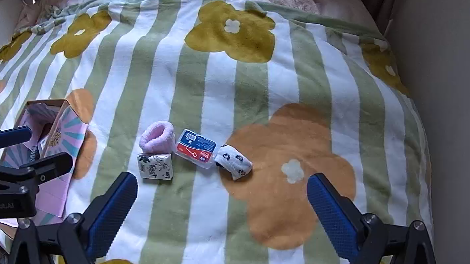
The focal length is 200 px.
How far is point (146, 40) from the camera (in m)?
0.504
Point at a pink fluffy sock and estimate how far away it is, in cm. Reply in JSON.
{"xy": [156, 139], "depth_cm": 35.4}
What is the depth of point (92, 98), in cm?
45.2
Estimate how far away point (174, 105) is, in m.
0.438
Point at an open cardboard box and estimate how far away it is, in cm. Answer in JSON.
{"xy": [51, 136], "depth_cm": 29.0}
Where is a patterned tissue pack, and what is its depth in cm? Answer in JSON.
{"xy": [155, 166], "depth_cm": 34.6}
